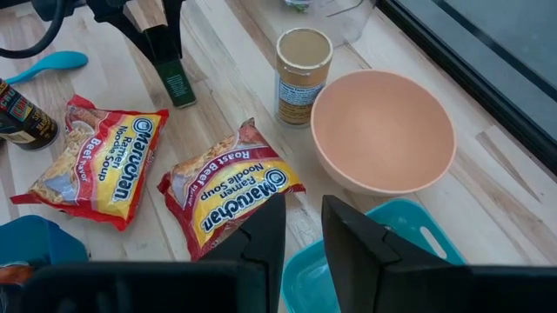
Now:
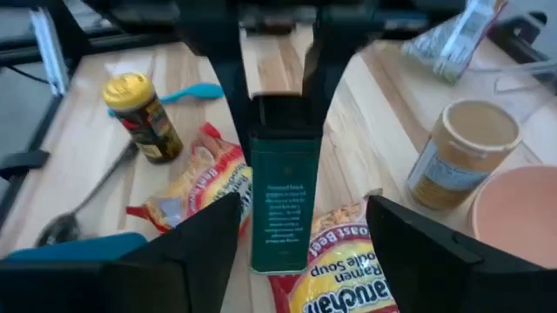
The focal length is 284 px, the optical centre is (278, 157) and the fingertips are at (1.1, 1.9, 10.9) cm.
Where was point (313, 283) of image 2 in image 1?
[204, 205]
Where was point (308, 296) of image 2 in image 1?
[203, 215]
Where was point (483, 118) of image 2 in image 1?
[307, 42]
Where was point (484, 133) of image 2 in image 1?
[309, 55]
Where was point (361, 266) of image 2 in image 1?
[239, 181]
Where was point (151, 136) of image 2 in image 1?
[13, 123]
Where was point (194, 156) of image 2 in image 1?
[72, 131]
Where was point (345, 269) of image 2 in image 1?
[227, 187]
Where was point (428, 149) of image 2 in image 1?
[277, 77]
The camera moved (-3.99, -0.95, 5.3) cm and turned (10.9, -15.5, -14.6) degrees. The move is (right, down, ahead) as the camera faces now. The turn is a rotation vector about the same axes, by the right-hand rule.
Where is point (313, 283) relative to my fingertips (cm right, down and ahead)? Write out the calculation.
Same point in image 1: (204, 205)
Lens distortion: small
Without the rotation = (204, 205) rotated by (-10.9, 15.5, 14.6) degrees = (264, 249)
Shift in x = 264 - 313 = -49 px
Pixels from centre = 264 - 278 = -14 px
Depth = (focal length * move right - pixels from centre * move ahead) / shift = (284 * (-3.99) - (-14) * 5.3) / (-49) = (-1133.16 - (-74.2)) / (-49) = -1058.96 / (-49) = 21.6 cm
Right of the camera = (x - centre x) * depth / focal length = (313 - 278) * 21.6 / 284 = 2.7 cm
Down from the camera = (y - centre y) * depth / focal length = (283 - 157) * 21.6 / 284 = 9.6 cm
From the fingertips = (right, down, depth) - fingertips = (2.7, 9.6, 21.6) - (1.1, 1.9, 10.9) = (1.6, 7.7, 10.7) cm
If I closed now, would that point be between the fingertips? no
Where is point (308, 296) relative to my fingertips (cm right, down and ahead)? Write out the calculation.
Same point in image 1: (203, 215)
Lens distortion: small
Without the rotation = (203, 215) rotated by (-10.9, 15.5, 14.6) degrees = (260, 258)
Shift in x = 260 - 308 = -48 px
Pixels from centre = 260 - 278 = -18 px
Depth = (focal length * move right - pixels from centre * move ahead) / shift = (284 * (-3.99) - (-18) * 5.3) / (-48) = (-1133.16 - (-95.4)) / (-48) = -1037.76 / (-48) = 21.6 cm
Right of the camera ≈ 2.3 cm
Down from the camera ≈ 10.7 cm
From the fingertips = (right, down, depth) - fingertips = (2.3, 10.7, 21.6) - (1.1, 1.9, 10.9) = (1.2, 8.8, 10.7) cm
If I closed now, would that point be between the fingertips? no
